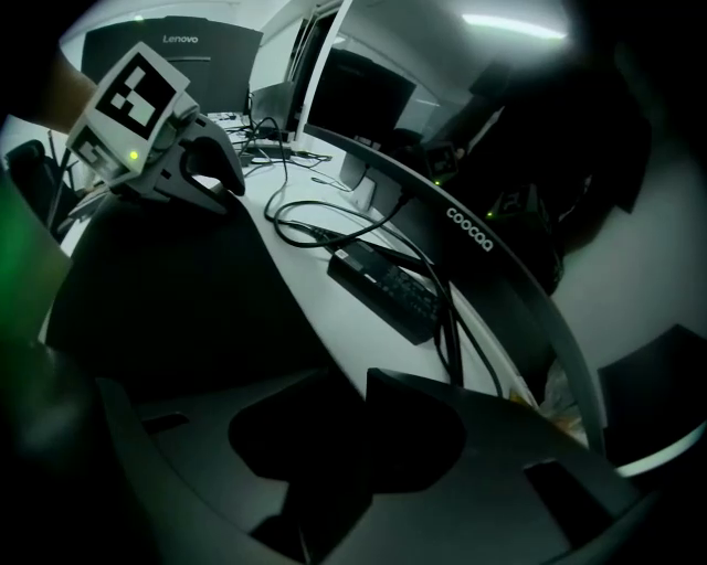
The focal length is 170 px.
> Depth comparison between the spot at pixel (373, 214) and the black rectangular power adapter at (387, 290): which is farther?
The spot at pixel (373, 214)
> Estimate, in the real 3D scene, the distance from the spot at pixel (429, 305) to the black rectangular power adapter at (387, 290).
0.049 m
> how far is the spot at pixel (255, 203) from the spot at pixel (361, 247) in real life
0.181 m
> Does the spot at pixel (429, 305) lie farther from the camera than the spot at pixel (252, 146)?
No
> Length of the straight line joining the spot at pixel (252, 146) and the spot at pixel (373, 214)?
0.394 m
